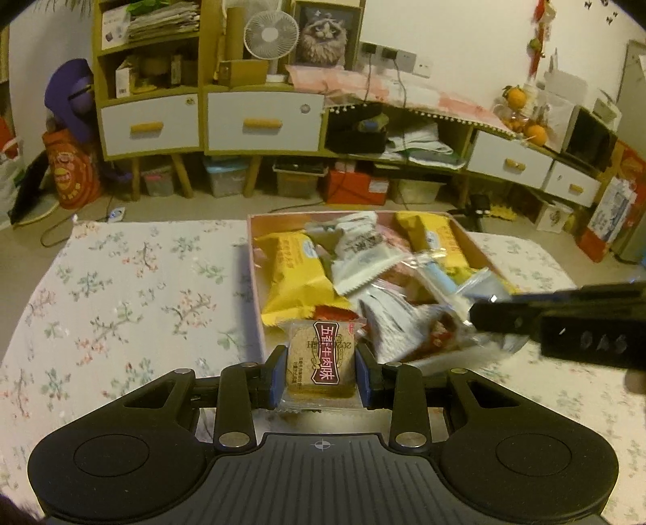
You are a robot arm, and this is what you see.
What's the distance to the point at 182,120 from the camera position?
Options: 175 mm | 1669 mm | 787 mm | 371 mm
787 mm
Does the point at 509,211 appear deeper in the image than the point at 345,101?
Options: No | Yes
Yes
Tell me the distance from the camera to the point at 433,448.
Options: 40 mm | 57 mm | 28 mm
57 mm
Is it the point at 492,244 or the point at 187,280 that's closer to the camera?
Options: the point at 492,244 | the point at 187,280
the point at 187,280
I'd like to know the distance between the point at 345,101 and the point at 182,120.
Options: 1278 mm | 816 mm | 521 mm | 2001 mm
521 mm
